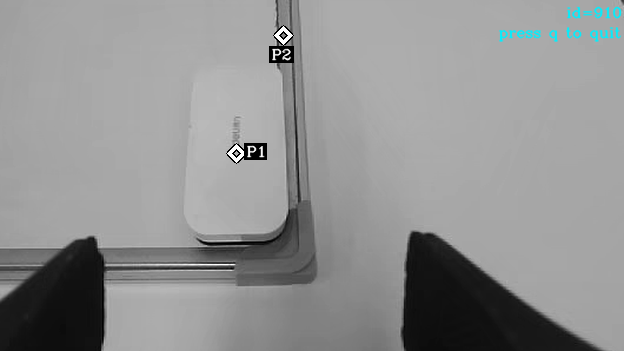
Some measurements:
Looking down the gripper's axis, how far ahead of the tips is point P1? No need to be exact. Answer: About 22 centimetres.
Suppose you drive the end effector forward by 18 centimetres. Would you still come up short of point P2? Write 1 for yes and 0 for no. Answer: 1
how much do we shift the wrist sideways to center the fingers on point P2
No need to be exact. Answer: Right 3 centimetres.
